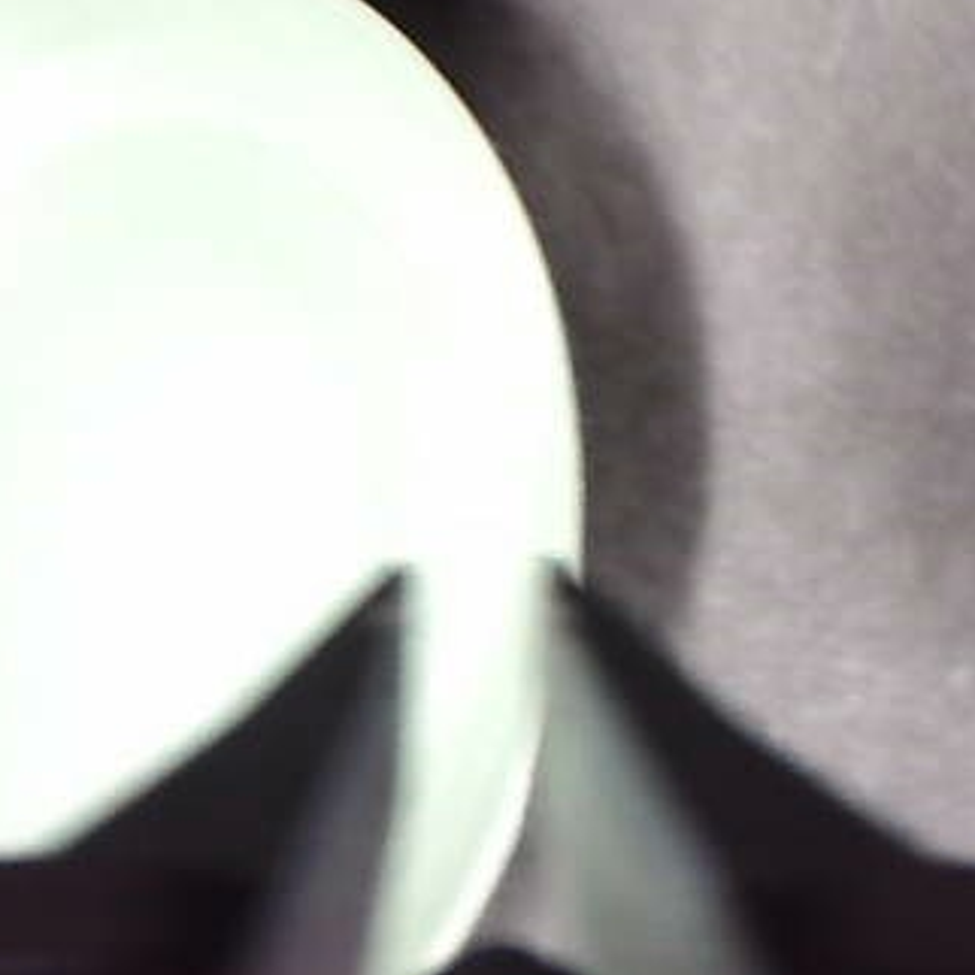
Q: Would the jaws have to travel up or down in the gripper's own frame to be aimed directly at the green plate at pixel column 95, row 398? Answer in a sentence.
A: Move the gripper down.
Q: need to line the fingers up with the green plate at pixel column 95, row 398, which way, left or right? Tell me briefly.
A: Hmm, left.
